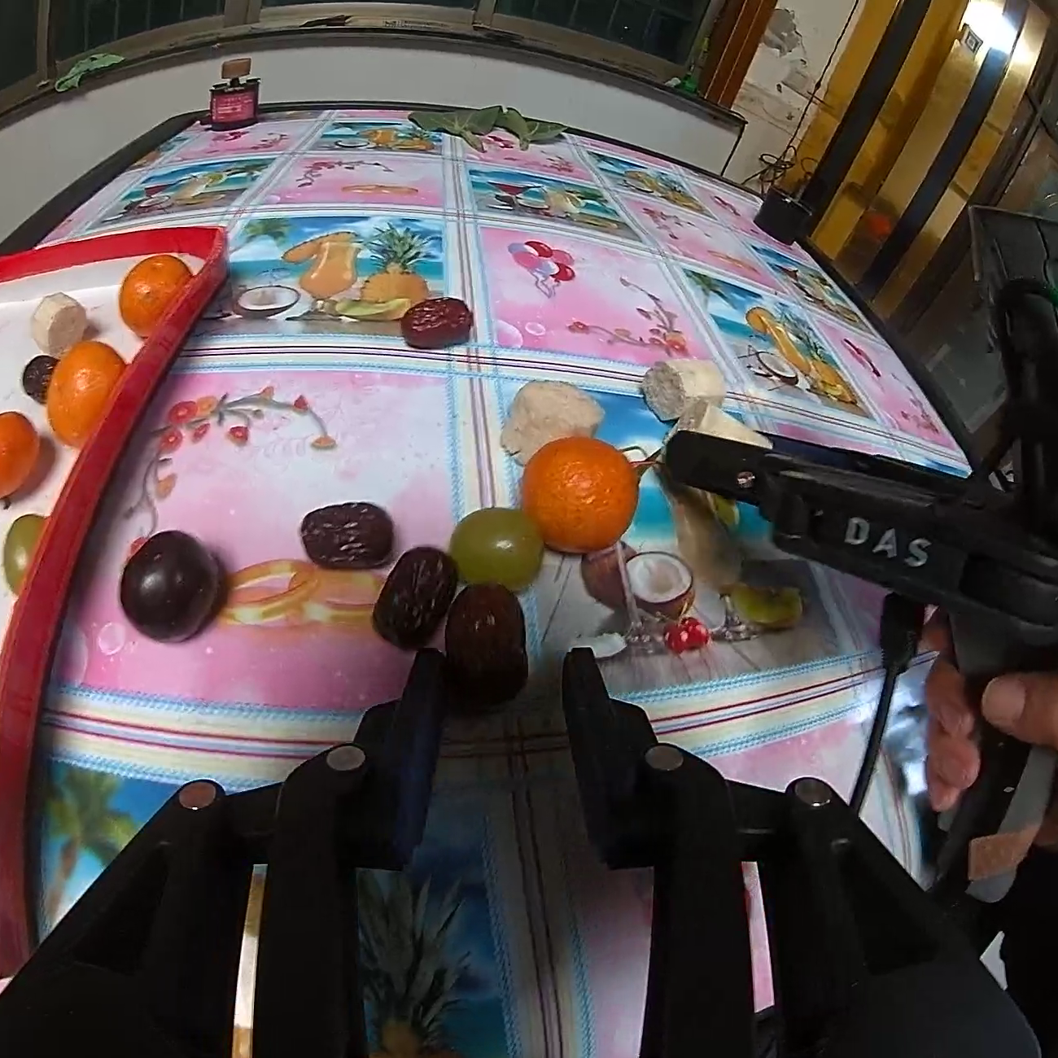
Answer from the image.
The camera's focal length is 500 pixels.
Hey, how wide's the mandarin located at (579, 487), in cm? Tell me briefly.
In reality, the mandarin located at (579, 487) is 3 centimeters wide.

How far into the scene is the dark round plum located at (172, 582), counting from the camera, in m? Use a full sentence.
The z-distance from the camera to the dark round plum located at (172, 582) is 0.10 meters.

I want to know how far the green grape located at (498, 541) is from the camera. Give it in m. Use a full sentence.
From the viewpoint of this photo, the green grape located at (498, 541) is 0.13 meters away.

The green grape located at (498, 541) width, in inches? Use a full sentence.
Measured across, the green grape located at (498, 541) comes to 1 inch.

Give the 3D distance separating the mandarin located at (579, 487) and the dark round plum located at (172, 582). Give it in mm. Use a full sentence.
The segment joining the mandarin located at (579, 487) and the dark round plum located at (172, 582) has a length of 109 millimeters.

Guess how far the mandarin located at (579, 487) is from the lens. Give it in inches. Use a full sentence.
From the viewpoint of this photo, the mandarin located at (579, 487) is 5 inches away.

